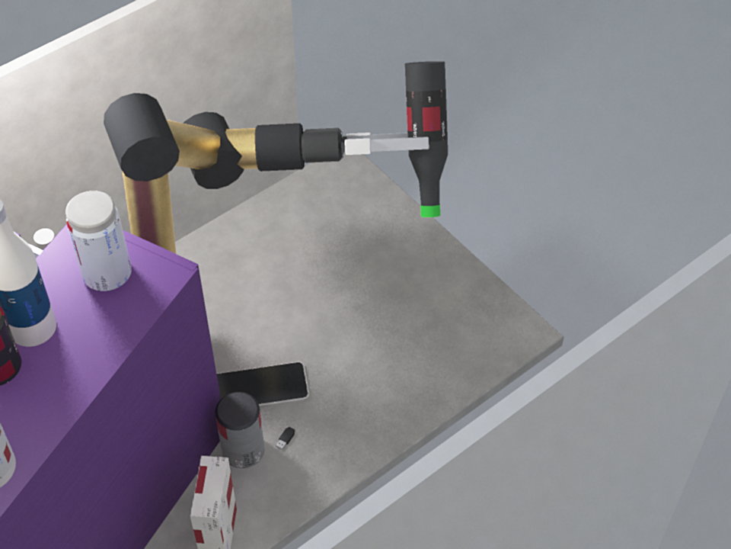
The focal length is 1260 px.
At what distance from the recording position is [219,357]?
2.061 meters

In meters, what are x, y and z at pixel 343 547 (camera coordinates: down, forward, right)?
(0.266, 1.227, -0.021)

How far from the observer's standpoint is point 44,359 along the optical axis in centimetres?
155.4

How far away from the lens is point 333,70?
3489 millimetres

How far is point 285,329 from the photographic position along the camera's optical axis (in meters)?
2.095

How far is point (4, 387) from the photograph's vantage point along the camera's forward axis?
152.8cm

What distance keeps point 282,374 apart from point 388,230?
0.355 metres

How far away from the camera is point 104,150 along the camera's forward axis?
2.212 meters

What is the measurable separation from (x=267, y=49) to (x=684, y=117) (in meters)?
1.482

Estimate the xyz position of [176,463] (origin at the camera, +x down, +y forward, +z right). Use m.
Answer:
(0.275, 1.837, -0.276)

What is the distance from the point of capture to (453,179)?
10.639ft

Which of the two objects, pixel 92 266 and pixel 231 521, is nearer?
pixel 92 266

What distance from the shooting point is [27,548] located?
151.5 cm

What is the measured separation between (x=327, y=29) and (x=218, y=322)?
1687mm

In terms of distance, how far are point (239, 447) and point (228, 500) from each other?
107 millimetres

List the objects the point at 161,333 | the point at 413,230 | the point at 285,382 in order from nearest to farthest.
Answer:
the point at 161,333, the point at 285,382, the point at 413,230

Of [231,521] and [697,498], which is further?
[697,498]
